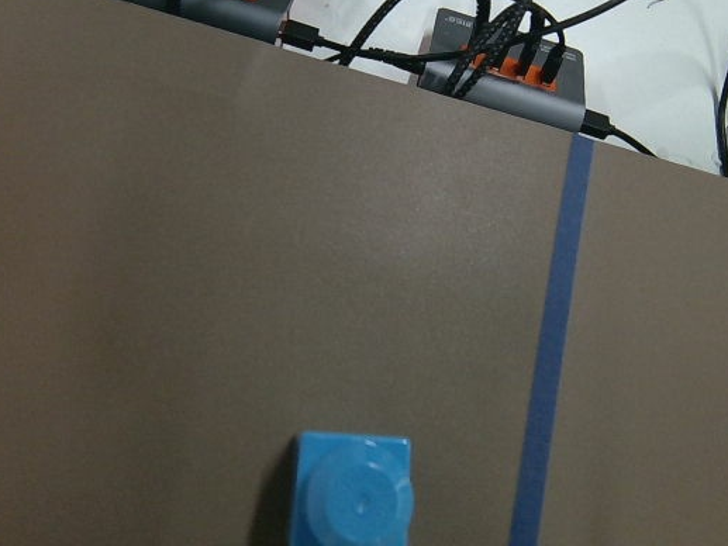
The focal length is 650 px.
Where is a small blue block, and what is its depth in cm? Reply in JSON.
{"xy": [354, 500], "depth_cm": 16.2}
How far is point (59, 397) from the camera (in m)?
0.21
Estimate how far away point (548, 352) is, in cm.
24.1
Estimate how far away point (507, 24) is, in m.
0.31
